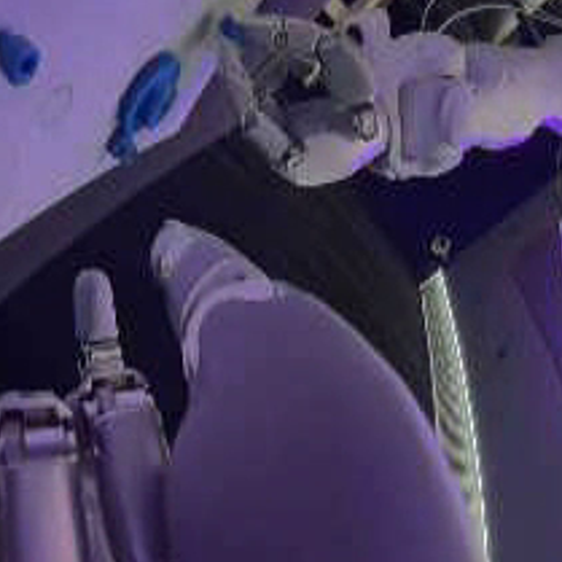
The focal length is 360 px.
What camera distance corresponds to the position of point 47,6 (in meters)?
0.116

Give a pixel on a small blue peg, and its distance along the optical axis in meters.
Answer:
(17, 60), 0.093 meters

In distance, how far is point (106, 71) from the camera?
0.194 metres

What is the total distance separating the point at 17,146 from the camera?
0.157 metres

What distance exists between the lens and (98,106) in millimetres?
213

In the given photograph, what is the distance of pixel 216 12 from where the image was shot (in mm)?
277

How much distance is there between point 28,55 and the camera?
0.315ft

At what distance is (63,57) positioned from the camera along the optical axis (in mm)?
148

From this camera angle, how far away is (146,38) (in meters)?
0.211
